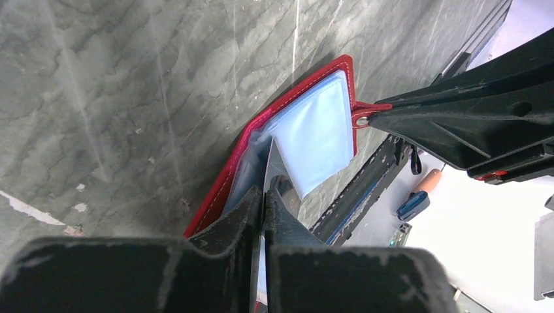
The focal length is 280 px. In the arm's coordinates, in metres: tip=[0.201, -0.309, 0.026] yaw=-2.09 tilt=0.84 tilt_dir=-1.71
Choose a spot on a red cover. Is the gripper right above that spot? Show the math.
Red cover: at (208, 213)
Spot straight below the gripper: (249, 180)
Error right in the picture ≈ -0.027 m
Error up in the picture ≈ -0.007 m
Picture right, in the arm's axes = (cos(yaw), sin(yaw)) = (cos(-2.09), sin(-2.09)) = (-0.496, -0.868)
Picture up, in the arm's axes = (-sin(yaw), cos(yaw)) = (0.868, -0.496)
Move = error right × picture right + error up × picture up = -0.027 × (-0.496, -0.868) + (-0.007) × (0.868, -0.496) = (0.007, 0.027) m
New position = tip + move = (0.201, -0.309) + (0.007, 0.027) = (0.208, -0.282) m
Distance to move = √(0.007² + 0.027²) = 0.028 m
Lined up (within 0.02 m)? 0.028 ≥ 0.02, so no
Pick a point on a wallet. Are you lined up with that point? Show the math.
Wallet: at (312, 120)
Spot straight below the gripper: (249, 180)
Error right in the picture ≈ 0.049 m
Error up in the picture ≈ 0.020 m
Picture right, in the arm's axes = (cos(yaw), sin(yaw)) = (cos(-2.09), sin(-2.09)) = (-0.496, -0.868)
Picture up, in the arm's axes = (-sin(yaw), cos(yaw)) = (0.868, -0.496)
Move = error right × picture right + error up × picture up = 0.049 × (-0.496, -0.868) + 0.020 × (0.868, -0.496) = (-0.007, -0.052) m
New position = tip + move = (0.201, -0.309) + (-0.007, -0.052) = (0.194, -0.361) m
Distance to move = √((-0.007)² + (-0.052)²) = 0.052 m
Lined up (within 0.02 m)? 0.052 ≥ 0.02, so no
